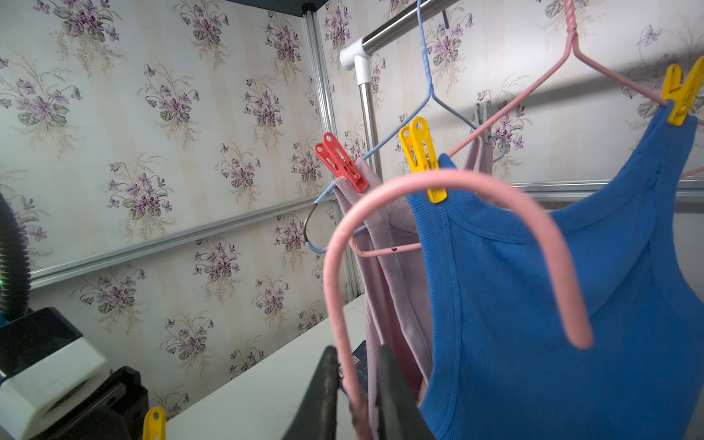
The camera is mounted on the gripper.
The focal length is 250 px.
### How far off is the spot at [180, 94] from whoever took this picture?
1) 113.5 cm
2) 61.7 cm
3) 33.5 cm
2

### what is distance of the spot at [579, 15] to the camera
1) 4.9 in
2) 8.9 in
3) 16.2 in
3

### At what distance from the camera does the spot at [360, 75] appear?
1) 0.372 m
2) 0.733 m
1

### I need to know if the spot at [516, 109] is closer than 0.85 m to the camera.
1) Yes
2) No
1

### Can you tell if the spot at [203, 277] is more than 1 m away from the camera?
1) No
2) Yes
1

